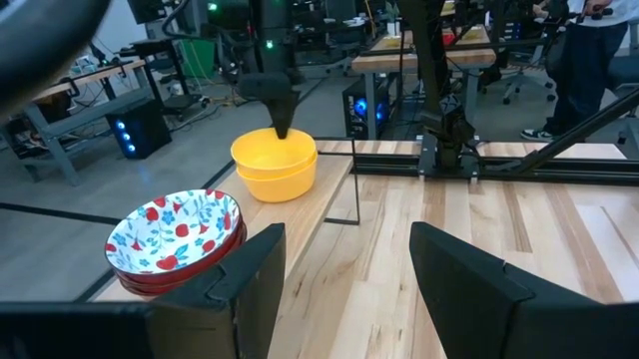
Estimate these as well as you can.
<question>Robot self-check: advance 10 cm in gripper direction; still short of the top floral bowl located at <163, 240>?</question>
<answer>yes</answer>
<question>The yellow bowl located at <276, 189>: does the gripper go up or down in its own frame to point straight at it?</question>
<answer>down</answer>
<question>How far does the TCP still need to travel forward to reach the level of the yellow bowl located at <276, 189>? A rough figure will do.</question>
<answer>31 cm</answer>
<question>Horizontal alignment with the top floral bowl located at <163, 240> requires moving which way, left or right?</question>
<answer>left</answer>
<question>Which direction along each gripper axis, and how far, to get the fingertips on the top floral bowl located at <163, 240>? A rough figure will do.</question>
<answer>18 cm to the left, 12 cm down, 20 cm forward</answer>
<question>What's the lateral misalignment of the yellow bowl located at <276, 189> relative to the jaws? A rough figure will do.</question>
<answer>7 cm to the left</answer>
